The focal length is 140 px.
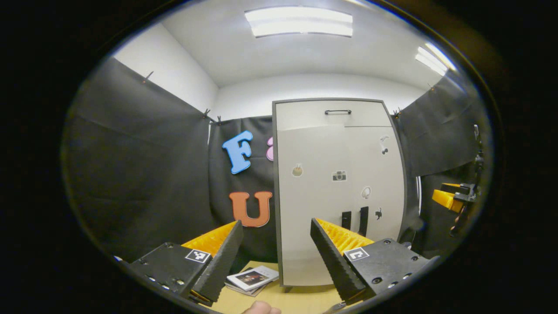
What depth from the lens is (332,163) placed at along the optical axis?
0.44 meters

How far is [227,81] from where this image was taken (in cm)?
210.8

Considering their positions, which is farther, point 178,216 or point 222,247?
point 178,216

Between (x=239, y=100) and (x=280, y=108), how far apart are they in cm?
178.4

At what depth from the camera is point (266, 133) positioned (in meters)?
1.07

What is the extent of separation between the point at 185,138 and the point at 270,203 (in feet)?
2.53

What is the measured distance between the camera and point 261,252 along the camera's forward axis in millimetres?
794

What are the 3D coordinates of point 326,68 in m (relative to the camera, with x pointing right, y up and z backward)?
(0.838, 1.803, -1.814)

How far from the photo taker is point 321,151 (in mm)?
456

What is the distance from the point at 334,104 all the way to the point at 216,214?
105.6 centimetres

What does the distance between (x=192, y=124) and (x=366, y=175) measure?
1112 mm

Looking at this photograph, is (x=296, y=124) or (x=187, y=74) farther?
(x=187, y=74)

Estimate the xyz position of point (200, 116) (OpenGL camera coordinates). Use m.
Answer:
(-0.635, 0.399, -0.957)

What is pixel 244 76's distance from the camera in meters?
2.04

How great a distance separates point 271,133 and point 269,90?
1373 mm

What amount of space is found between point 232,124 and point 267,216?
0.88m

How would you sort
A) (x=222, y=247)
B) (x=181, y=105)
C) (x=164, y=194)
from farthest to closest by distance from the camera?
(x=181, y=105) > (x=164, y=194) > (x=222, y=247)

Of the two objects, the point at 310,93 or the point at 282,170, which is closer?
the point at 282,170

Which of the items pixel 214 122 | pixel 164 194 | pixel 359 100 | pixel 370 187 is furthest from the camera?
pixel 214 122

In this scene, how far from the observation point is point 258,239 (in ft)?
2.70

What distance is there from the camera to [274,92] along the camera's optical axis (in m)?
1.94

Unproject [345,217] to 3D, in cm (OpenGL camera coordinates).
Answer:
(21.7, -21.3, -37.9)

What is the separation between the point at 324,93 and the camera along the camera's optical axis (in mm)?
1808
